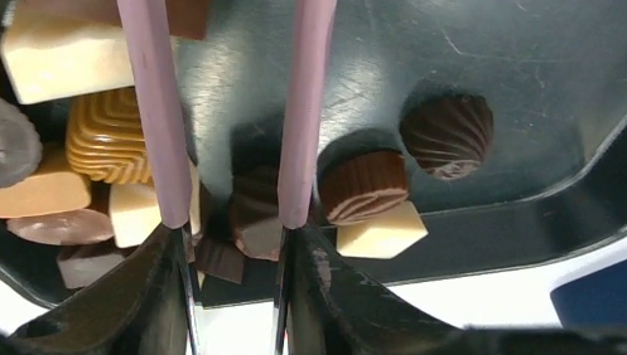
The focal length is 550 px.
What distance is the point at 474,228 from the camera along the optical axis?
0.247 metres

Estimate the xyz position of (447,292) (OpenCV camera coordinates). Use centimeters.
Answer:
(7.9, 6.9, 34.5)

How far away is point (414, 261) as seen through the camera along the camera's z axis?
0.243 m

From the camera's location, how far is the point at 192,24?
0.105 meters

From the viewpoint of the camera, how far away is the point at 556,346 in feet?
0.118

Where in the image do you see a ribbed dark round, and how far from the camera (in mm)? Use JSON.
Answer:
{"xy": [447, 135], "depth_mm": 174}

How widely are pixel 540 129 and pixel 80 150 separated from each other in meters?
0.154

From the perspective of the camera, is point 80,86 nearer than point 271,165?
Yes

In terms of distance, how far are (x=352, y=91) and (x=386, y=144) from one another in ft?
0.112

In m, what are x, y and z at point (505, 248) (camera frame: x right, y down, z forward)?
(0.081, 0.030, 0.247)

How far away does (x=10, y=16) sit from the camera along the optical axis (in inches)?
4.62

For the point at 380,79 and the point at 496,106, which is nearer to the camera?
the point at 380,79

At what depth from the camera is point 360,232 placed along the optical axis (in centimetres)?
21.3

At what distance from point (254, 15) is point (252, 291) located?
13.6 centimetres

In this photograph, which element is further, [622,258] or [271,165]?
[622,258]

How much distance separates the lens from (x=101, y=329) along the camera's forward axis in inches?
2.67

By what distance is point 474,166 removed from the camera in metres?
0.180

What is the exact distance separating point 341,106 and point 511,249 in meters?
0.120
